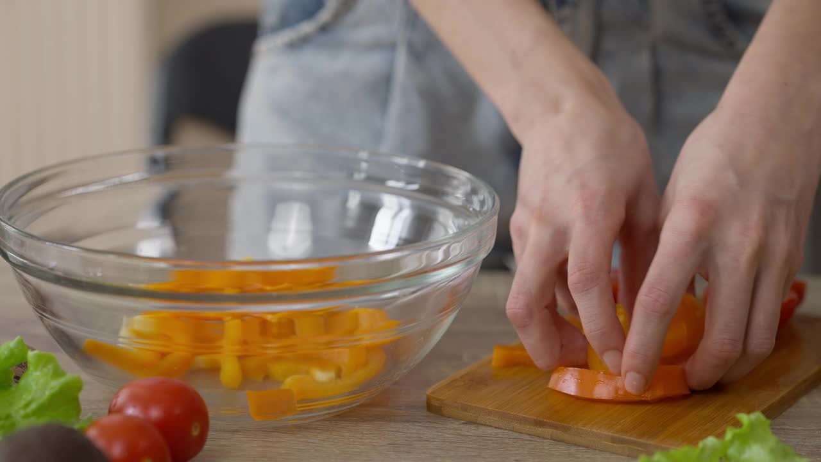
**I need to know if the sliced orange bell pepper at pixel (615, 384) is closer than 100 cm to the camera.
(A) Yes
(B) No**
A

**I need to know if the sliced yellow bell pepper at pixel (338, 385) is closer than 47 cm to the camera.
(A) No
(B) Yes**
A

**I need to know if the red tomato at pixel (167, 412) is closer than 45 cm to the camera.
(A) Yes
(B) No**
B

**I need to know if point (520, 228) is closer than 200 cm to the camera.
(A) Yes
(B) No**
A

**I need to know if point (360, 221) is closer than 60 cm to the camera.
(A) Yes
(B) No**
B

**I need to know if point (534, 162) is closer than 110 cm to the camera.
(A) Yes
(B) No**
A

